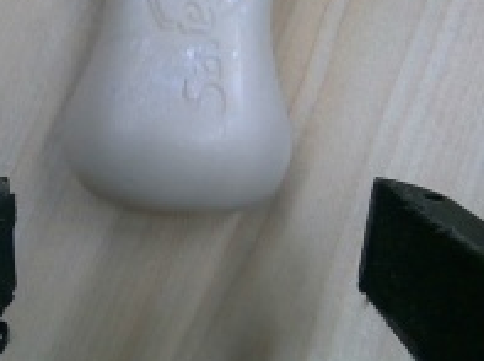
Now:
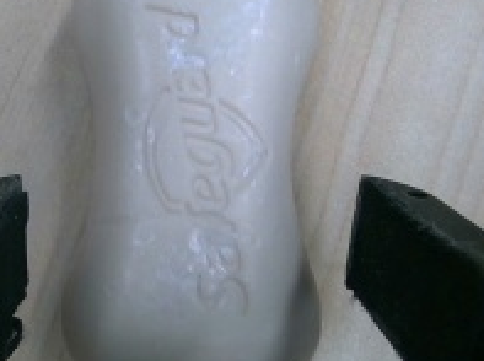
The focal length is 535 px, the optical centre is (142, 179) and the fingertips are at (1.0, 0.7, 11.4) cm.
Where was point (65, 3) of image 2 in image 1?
out of view
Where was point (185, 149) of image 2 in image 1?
out of view
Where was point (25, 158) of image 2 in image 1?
[44, 26]
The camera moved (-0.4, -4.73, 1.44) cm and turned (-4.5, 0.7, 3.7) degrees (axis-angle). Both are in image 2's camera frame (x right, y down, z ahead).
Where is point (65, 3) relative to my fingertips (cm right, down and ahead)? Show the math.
In image 1: out of view, so can't triangulate
Depth by eye ≈ 13.4 cm
Right of the camera = (x − centre x) × depth / focal length = (65 − 142) × 13.4 / 535 = -1.9 cm
Down from the camera = (y − centre y) × depth / focal length = (3 − 179) × 13.4 / 535 = -4.4 cm
Offset = (right, down, depth) − fingertips = (-1.9, -4.4, 13.4) − (1.0, 0.7, 11.4) = (-2.9, -5.1, 2.0) cm
Would closing now pinch that exact spot? no
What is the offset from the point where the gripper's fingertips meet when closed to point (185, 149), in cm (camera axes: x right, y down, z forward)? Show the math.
In image 1: out of view, so can't triangulate
Depth by eye ≈ 9.8 cm
Right of the camera = (x − centre x) × depth / focal length = (185 − 142) × 9.8 / 535 = 0.8 cm
Down from the camera = (y − centre y) × depth / focal length = (149 − 179) × 9.8 / 535 = -0.5 cm
Offset = (right, down, depth) − fingertips = (0.8, -0.5, 9.8) − (1.0, 0.7, 11.4) = (-0.2, -1.2, -1.6) cm
Would closing now pinch that exact spot? maybe
